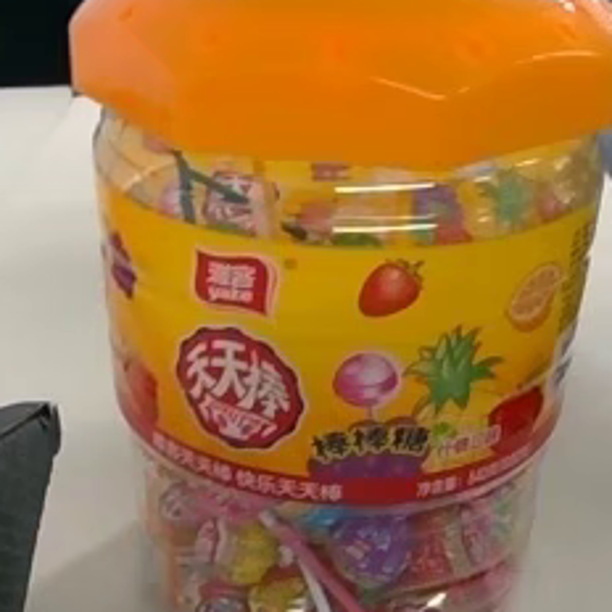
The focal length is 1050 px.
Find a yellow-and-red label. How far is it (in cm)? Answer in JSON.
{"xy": [323, 373], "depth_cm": 23.5}
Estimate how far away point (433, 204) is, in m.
0.225
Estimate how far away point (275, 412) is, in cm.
24.3
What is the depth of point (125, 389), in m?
0.281
